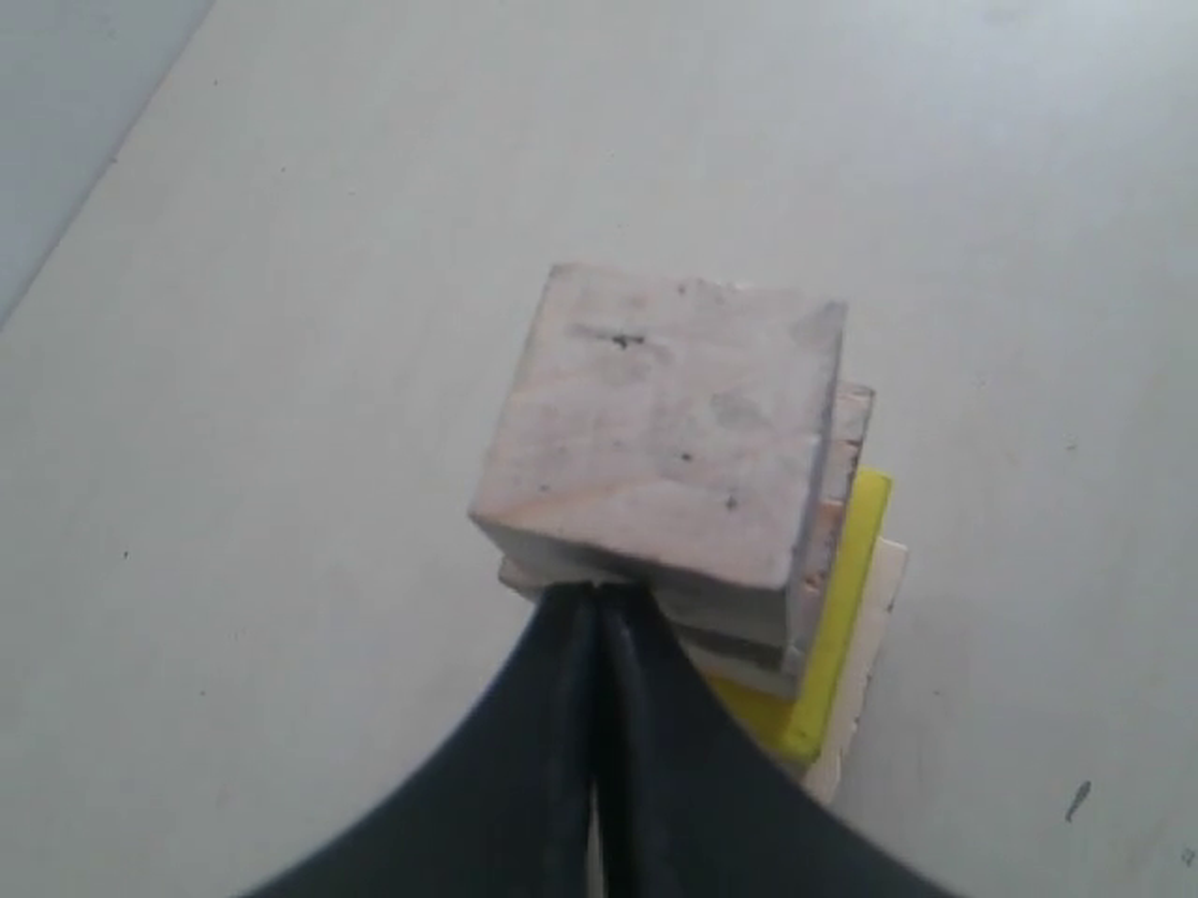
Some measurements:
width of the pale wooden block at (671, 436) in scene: 1.5 in
